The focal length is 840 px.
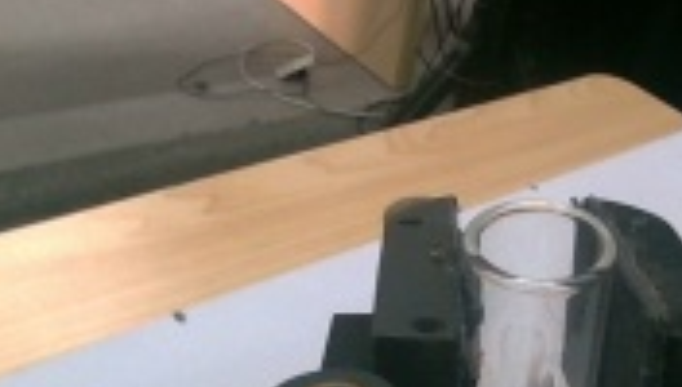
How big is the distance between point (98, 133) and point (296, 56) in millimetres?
568

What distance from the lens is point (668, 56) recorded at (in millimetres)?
1317

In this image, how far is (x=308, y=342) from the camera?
1.056 feet

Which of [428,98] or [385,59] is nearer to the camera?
[428,98]

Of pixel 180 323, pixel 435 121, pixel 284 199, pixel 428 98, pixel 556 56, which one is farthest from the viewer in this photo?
pixel 428 98

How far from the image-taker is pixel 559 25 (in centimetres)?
144.0

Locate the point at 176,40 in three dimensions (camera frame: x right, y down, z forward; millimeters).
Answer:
(-386, -362, 2101)

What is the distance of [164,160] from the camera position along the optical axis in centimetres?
166.4

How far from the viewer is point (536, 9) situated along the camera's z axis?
4.673 ft

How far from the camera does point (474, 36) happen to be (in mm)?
1491

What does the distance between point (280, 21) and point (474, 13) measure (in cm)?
88.3

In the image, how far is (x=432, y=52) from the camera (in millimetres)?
1894

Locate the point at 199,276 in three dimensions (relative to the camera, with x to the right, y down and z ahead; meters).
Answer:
(-0.061, 0.037, 0.378)

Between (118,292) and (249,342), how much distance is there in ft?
0.248

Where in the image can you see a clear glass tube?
(525, 377)

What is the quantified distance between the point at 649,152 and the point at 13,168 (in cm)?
135.5

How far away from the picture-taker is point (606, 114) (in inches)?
21.93

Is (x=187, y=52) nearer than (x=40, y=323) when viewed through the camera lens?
No
